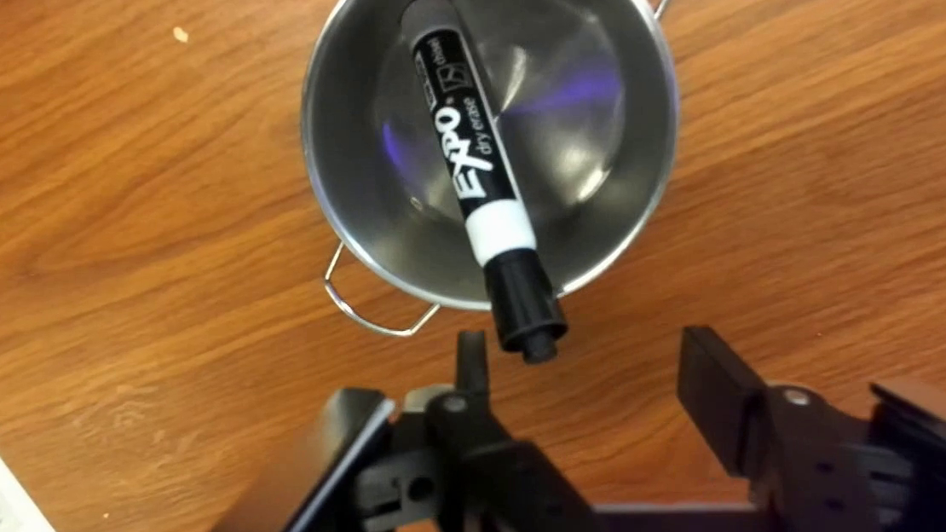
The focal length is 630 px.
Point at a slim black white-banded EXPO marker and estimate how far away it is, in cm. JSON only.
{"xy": [474, 152], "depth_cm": 17.9}
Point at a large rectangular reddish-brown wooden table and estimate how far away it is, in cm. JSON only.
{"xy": [834, 199], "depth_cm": 22.8}
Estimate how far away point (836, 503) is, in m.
0.083
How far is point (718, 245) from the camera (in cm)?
23.8
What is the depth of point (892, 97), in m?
0.214
